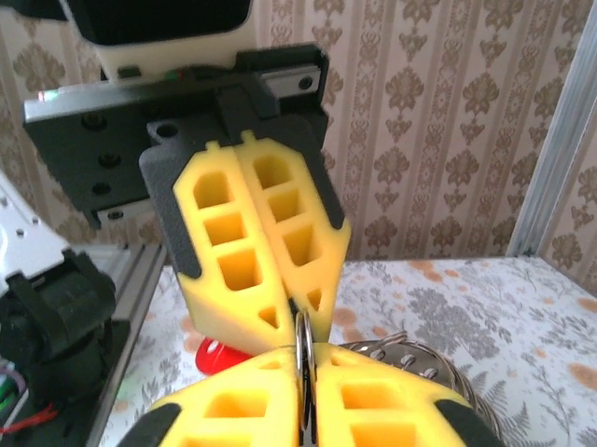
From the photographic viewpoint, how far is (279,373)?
0.240ft

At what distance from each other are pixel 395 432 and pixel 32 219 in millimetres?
368

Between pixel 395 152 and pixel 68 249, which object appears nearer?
pixel 68 249

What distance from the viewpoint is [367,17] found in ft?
1.834

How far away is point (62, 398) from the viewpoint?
34.9cm

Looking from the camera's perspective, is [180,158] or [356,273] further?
[356,273]

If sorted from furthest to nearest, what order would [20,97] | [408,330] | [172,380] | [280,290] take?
[20,97]
[408,330]
[172,380]
[280,290]

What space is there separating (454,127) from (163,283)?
0.566m

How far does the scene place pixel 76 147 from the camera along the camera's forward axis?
0.107m

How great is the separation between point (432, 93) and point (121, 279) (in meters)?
0.595

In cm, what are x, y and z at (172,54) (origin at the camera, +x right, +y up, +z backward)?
(-4.2, 5.4, -11.6)

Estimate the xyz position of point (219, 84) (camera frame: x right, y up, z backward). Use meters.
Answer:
(-0.026, 0.044, -0.114)

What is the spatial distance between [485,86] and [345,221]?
0.651 m

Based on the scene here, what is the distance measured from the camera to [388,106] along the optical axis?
623 mm

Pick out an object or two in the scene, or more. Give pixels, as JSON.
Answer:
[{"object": "red-headed key", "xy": [216, 359]}]

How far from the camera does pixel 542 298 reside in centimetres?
58.1

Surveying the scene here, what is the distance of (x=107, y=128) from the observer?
0.107m

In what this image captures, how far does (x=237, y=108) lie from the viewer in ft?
0.365
